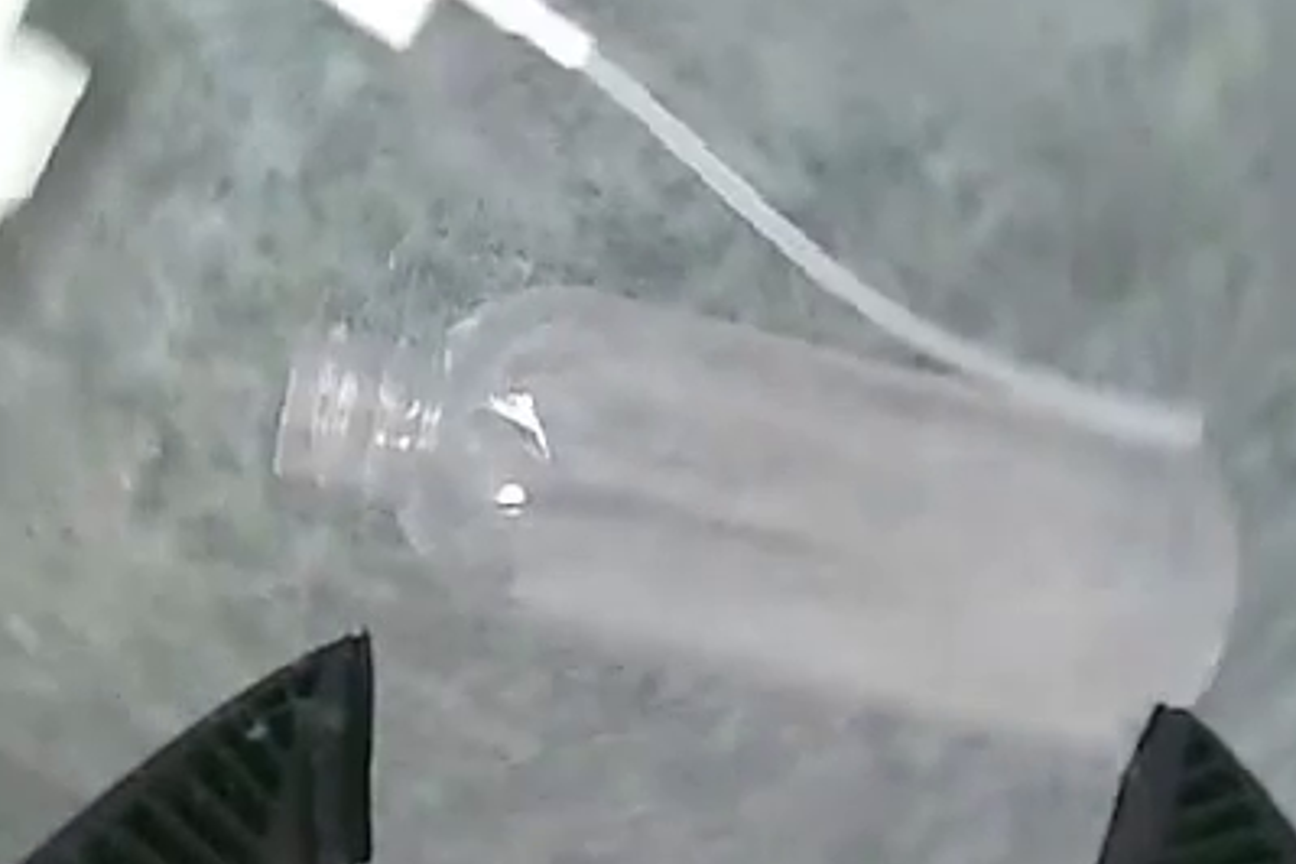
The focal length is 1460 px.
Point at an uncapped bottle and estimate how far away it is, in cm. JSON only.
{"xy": [755, 492], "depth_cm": 20.5}
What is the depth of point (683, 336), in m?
0.198
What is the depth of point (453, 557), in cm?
20.7
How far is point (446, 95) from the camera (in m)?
0.185
